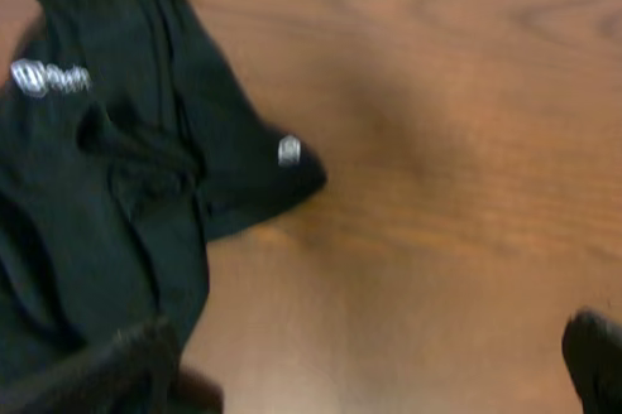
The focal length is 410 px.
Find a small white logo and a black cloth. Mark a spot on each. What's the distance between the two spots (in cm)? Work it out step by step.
Small white logo: at (36, 77), depth ≈ 33.5 cm
Black cloth: at (129, 163), depth ≈ 31.0 cm
Gap across the image ≈ 11.8 cm
Depth gap = 33.5 - 31.0 = 2.5 cm
Distance = √(gap across the image² + depth gap²) = √(11.8² + 2.5²) = 12.1 cm
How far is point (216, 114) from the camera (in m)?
0.344
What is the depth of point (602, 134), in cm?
39.5
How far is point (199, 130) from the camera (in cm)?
33.8
